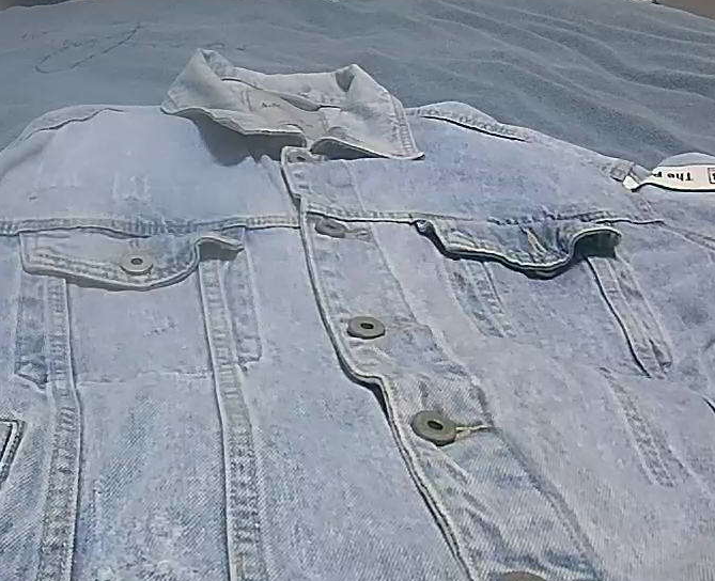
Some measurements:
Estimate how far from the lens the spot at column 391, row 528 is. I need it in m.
Maybe 0.24 m.

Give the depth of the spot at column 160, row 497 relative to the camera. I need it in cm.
Close to 25 cm.

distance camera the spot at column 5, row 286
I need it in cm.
39 cm from the camera.

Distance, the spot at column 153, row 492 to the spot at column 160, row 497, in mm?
Estimated: 3 mm.

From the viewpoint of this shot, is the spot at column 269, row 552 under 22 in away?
yes

